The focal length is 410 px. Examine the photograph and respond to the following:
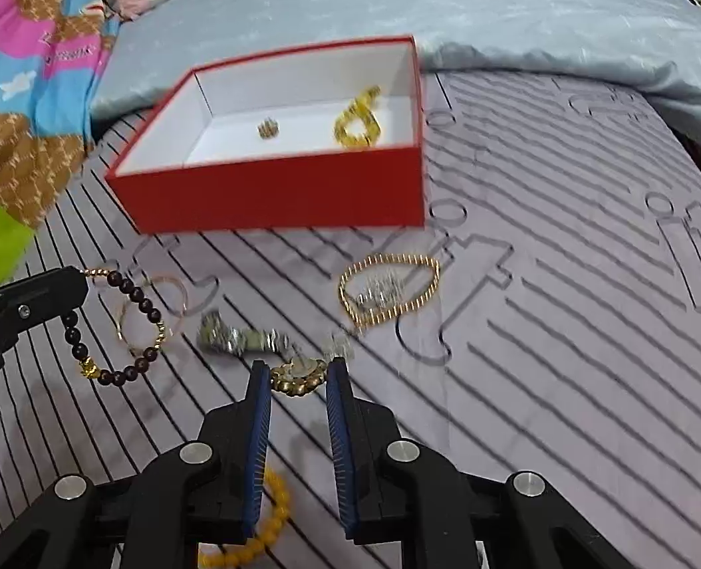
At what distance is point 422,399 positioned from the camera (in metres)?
0.206

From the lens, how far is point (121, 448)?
20.6cm

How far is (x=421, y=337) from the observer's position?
22.6 centimetres

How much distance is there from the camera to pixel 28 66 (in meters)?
0.420

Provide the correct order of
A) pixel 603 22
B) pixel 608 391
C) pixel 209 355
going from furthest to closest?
pixel 603 22
pixel 209 355
pixel 608 391

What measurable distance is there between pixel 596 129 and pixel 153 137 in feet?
1.302

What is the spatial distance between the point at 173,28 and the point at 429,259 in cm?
62.8

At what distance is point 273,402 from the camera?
0.707 ft

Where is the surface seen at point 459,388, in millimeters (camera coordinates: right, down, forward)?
(58, 54, 205)

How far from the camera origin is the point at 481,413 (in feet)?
0.642

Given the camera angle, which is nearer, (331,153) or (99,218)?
(331,153)

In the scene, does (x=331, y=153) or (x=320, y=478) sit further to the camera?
(x=331, y=153)

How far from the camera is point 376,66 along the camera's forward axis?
0.348 m

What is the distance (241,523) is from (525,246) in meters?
0.237

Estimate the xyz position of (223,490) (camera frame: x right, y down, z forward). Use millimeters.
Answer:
(-23, 40, 69)

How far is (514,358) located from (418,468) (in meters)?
0.155

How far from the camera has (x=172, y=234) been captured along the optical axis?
0.304 m

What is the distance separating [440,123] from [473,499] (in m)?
0.327

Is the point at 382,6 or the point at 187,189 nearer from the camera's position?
the point at 187,189

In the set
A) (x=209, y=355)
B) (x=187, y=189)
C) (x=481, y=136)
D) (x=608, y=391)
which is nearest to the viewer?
(x=608, y=391)

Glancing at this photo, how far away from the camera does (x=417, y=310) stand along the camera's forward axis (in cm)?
23.5

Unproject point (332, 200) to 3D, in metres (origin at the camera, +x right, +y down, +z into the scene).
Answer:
(-0.011, -0.053, 0.258)
